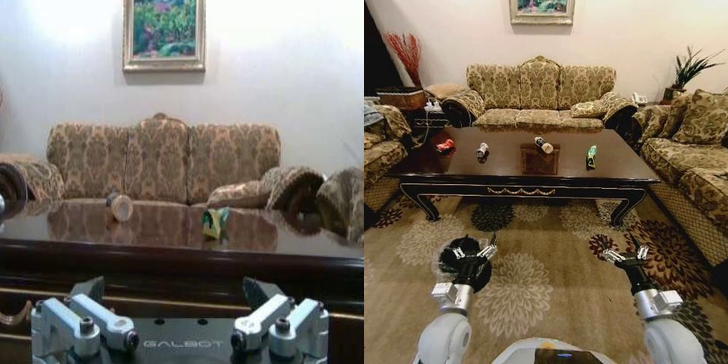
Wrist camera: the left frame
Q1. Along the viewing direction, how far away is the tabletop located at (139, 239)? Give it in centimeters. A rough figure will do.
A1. 69 cm.

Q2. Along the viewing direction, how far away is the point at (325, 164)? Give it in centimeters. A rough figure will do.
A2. 263 cm.

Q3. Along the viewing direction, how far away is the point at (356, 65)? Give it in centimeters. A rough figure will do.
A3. 262 cm.

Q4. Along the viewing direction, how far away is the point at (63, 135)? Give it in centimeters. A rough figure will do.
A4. 248 cm.

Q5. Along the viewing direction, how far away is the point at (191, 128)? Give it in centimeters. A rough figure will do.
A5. 247 cm.

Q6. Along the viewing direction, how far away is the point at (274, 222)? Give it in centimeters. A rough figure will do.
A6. 103 cm.

